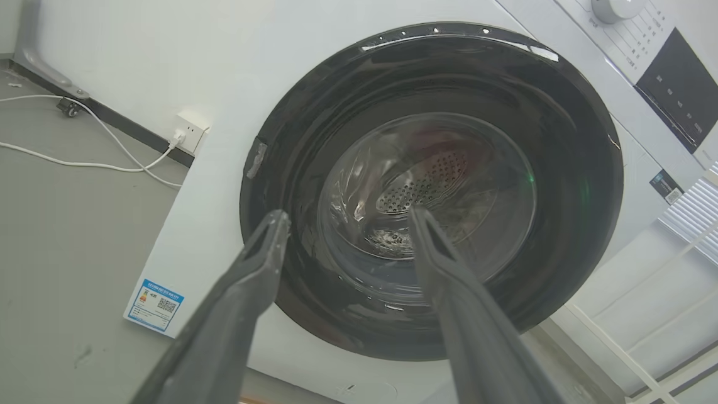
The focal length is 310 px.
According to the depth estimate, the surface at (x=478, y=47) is 32.0 centimetres from the camera.
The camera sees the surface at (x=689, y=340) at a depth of 149.1 centimetres.
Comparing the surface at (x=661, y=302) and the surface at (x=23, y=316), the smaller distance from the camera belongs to the surface at (x=23, y=316).
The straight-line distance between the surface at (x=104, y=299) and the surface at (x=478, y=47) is 75.3 centimetres.
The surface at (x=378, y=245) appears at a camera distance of 52.5 centimetres.
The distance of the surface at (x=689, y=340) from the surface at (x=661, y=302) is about 28.1 centimetres.
